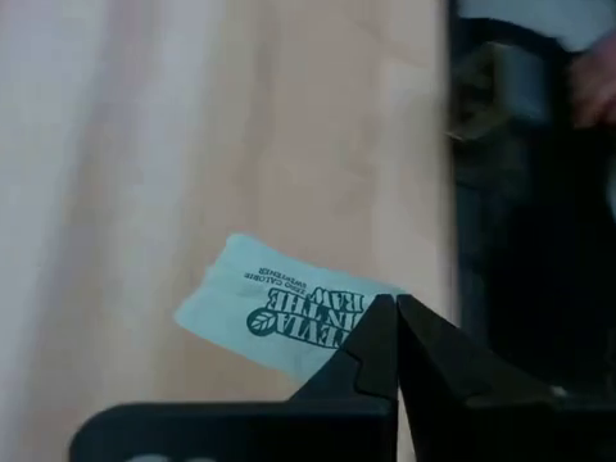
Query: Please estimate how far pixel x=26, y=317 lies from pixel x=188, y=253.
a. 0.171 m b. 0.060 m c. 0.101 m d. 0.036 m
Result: b. 0.060 m
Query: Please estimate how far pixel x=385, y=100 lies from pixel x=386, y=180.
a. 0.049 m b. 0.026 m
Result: a. 0.049 m
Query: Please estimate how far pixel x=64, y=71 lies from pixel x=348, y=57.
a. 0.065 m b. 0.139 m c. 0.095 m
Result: b. 0.139 m
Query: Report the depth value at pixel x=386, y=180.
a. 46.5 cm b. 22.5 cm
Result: b. 22.5 cm
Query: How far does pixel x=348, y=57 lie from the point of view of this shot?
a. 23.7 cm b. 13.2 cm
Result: a. 23.7 cm
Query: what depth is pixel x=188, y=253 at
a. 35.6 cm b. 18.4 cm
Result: b. 18.4 cm
